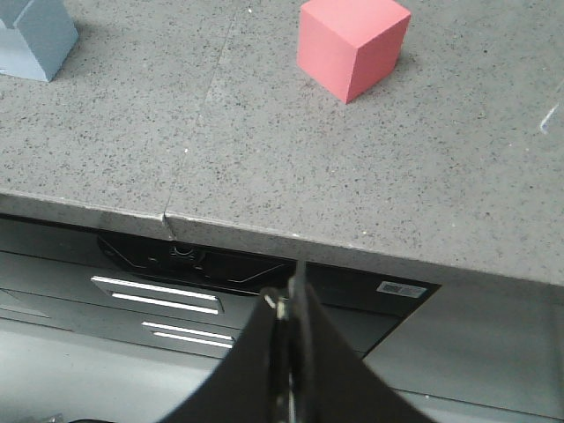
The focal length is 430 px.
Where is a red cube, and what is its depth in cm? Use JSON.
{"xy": [351, 39], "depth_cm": 32.0}
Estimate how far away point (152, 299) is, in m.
0.616
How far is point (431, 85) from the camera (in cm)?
37.9
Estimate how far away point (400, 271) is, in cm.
32.3
